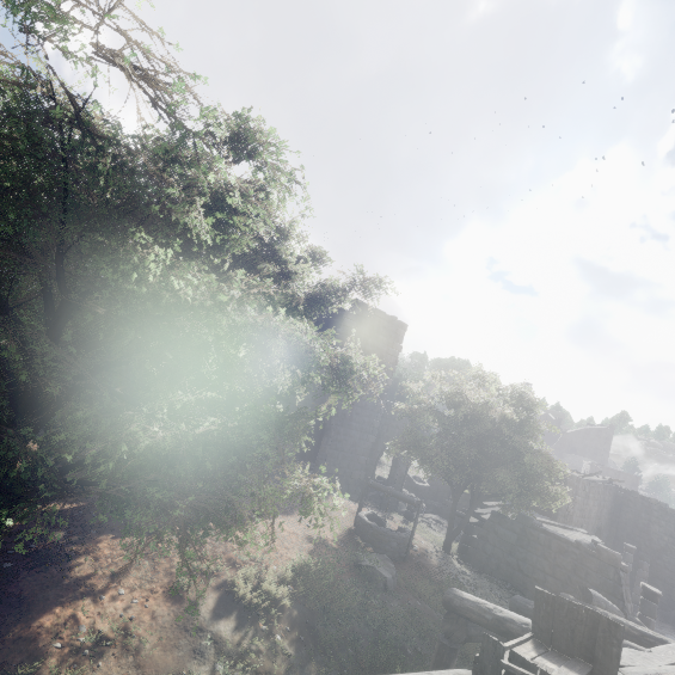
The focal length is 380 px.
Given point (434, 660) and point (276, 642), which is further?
point (434, 660)

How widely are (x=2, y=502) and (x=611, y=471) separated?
71749mm

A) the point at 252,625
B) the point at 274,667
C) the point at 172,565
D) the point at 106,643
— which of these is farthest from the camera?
the point at 172,565

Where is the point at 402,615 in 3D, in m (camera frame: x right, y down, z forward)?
(1.59, 6.96, 9.56)

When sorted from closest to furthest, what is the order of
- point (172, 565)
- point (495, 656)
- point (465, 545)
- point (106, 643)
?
1. point (495, 656)
2. point (106, 643)
3. point (172, 565)
4. point (465, 545)

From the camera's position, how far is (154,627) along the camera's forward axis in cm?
628

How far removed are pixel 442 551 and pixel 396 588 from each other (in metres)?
5.39

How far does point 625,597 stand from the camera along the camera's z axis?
1215cm

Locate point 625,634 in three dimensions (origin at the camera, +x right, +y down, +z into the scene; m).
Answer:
(6.47, 6.72, 8.77)

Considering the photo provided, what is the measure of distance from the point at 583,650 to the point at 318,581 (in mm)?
5202

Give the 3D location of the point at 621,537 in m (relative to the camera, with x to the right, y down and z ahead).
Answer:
(20.37, 14.37, 27.98)

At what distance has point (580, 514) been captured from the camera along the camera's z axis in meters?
25.2

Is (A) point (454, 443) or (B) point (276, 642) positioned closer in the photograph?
(B) point (276, 642)

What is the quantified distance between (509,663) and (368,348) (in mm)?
17539

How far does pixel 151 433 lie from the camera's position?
3.83 meters

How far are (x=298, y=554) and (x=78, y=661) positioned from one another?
5.36 metres

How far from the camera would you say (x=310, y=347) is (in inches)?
158

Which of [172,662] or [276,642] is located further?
[276,642]

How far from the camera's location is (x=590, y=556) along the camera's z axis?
1303cm

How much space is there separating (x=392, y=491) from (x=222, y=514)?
11.9 meters

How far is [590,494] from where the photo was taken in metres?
26.0

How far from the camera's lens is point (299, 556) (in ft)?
30.5

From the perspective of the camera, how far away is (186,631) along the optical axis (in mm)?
6462
